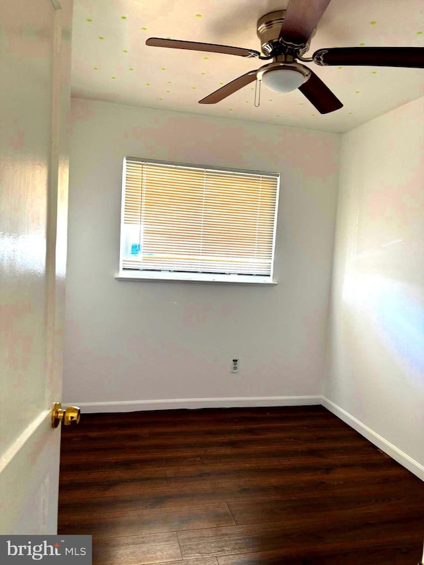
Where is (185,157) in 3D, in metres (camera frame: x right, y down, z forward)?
(-0.23, -1.06, 3.33)

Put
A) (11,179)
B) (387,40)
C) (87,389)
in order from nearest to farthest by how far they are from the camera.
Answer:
1. (11,179)
2. (387,40)
3. (87,389)

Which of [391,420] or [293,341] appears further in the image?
[293,341]

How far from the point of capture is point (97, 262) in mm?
3244

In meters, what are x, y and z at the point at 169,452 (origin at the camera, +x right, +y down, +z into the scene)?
(-0.29, 1.18, 2.71)

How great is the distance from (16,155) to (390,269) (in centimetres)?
274

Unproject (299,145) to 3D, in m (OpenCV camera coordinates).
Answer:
(0.79, -1.24, 3.54)

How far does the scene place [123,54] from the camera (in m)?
2.34

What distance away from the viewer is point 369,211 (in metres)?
3.18

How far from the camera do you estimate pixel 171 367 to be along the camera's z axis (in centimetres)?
343

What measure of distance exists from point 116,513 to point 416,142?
2975mm

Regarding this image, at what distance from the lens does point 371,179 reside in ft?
10.4

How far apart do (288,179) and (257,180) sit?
0.30 m

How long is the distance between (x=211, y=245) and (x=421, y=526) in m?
2.41

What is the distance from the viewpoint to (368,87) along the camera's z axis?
8.46 feet

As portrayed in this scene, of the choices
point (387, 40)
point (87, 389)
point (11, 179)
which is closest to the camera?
point (11, 179)

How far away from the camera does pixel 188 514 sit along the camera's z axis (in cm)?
207

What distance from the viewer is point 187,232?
3385 millimetres

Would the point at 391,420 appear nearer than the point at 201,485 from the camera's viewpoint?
No

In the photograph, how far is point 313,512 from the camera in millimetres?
2145

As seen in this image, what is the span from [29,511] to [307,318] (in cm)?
308

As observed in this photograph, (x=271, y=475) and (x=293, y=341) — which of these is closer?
(x=271, y=475)

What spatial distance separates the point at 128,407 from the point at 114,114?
2449mm
